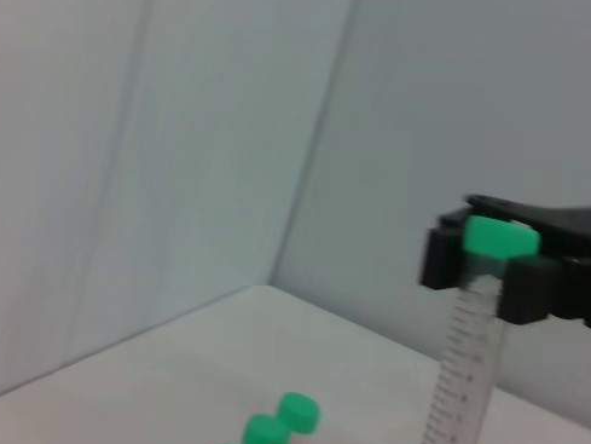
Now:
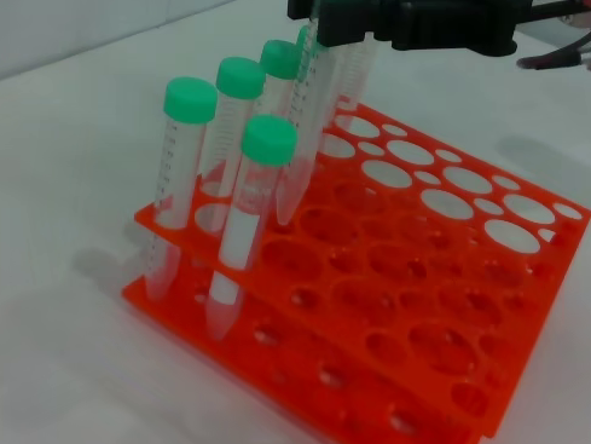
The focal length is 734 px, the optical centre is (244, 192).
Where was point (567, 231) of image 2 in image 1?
out of view
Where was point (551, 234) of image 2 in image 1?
out of view
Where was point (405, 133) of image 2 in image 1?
out of view
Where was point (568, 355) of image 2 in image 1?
out of view
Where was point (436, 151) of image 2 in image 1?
out of view
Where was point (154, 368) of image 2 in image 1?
out of view
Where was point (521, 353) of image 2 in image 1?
out of view
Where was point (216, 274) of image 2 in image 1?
out of view
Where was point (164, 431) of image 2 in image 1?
out of view
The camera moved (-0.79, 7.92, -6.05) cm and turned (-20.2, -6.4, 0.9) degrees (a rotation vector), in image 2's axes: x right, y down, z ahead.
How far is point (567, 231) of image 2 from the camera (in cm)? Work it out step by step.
In image 1: out of view, so can't triangulate
Depth ~ 39.3 cm
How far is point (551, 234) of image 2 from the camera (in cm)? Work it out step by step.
In image 1: out of view, so can't triangulate
Depth ~ 40.9 cm
